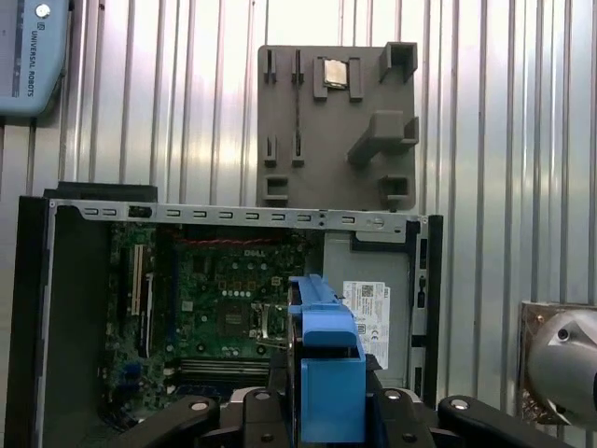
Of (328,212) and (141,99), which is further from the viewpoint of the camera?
(141,99)

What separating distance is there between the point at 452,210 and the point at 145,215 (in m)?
0.386

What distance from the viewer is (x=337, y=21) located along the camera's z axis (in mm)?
498

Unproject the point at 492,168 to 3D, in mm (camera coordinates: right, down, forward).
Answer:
(265, -83, 498)

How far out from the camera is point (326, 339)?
124 millimetres

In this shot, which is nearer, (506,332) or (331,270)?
(331,270)

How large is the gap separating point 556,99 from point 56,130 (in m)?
0.677

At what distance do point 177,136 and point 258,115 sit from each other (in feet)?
0.363

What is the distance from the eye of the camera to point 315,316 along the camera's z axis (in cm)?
13.2

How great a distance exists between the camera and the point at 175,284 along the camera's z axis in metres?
0.457

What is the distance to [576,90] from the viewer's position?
1.661ft

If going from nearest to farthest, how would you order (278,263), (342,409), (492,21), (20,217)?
1. (342,409)
2. (20,217)
3. (278,263)
4. (492,21)

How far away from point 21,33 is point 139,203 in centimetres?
33.0

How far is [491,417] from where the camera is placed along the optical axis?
4.05 inches

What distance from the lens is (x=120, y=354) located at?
457mm

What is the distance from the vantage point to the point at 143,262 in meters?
0.454

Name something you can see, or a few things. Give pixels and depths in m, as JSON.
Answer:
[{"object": "motherboard", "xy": [224, 300], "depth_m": 0.464}, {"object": "slatted bench", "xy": [485, 140], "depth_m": 0.499}]

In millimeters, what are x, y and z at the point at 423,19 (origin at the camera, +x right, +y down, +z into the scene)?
(173, -289, 502)
